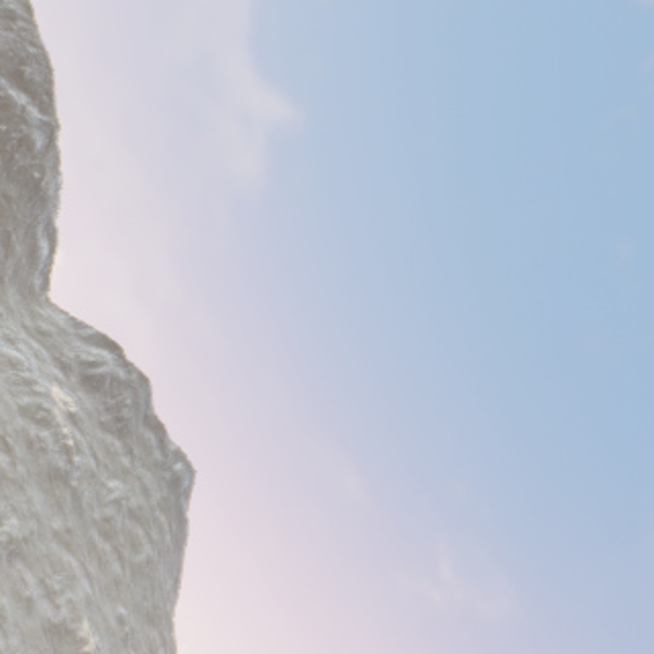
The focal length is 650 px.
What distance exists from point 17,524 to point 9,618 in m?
9.59

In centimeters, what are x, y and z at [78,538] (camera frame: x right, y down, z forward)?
(-2597, 2268, 7475)

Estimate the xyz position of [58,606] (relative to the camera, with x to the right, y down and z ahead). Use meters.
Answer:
(-22.55, 23.97, 60.23)

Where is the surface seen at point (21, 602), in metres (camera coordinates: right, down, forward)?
(-22.42, 20.62, 52.97)

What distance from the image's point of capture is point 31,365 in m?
80.2

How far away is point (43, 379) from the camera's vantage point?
82771mm

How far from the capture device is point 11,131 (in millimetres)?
85049

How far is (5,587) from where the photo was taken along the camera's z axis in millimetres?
51133

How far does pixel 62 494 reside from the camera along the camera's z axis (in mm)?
73600

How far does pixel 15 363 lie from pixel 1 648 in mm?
37311

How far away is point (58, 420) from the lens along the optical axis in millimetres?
78447

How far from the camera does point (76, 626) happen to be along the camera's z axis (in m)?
61.6

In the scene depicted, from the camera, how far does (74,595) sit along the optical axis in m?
64.7

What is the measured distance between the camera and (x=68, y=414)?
277ft
